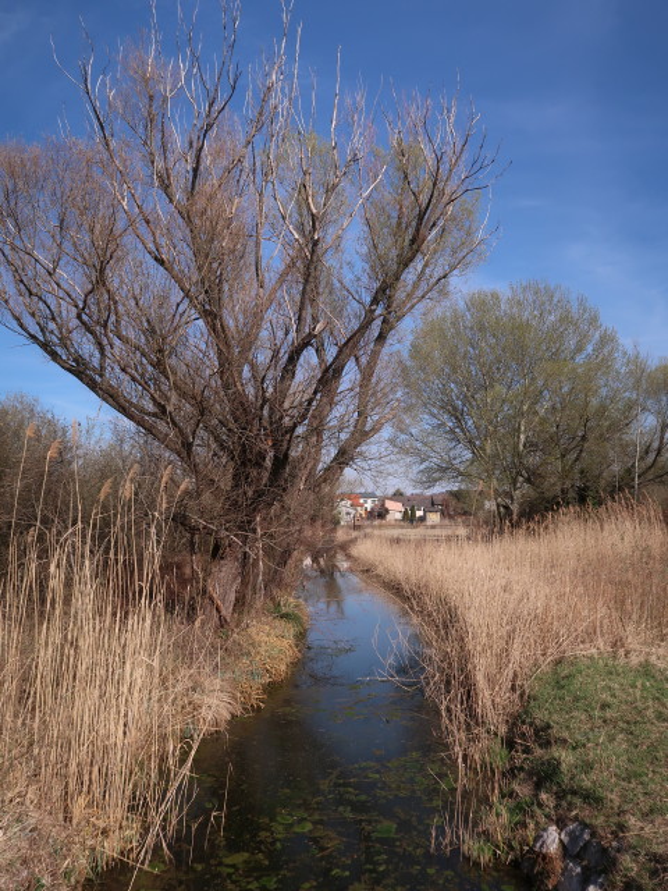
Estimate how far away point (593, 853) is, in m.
3.65
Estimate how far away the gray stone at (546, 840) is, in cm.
403.9
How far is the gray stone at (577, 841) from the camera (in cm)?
388.0
